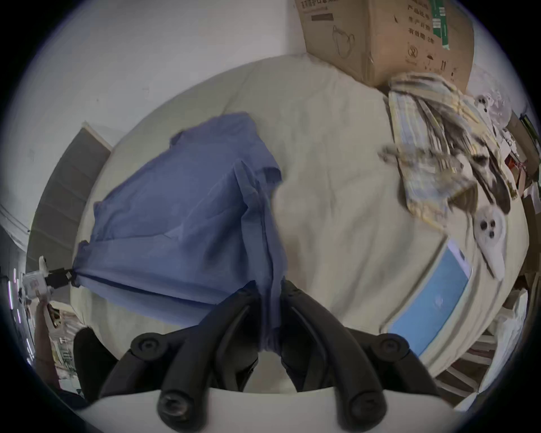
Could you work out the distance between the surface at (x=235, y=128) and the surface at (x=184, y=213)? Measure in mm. about 191 mm
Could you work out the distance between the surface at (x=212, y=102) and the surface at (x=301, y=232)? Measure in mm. about 479 mm
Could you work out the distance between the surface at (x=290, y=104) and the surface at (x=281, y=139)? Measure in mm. about 123 mm
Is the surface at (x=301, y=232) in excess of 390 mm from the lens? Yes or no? no
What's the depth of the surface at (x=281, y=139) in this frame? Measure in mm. about 241 mm
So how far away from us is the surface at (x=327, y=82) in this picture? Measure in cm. about 30.7 cm
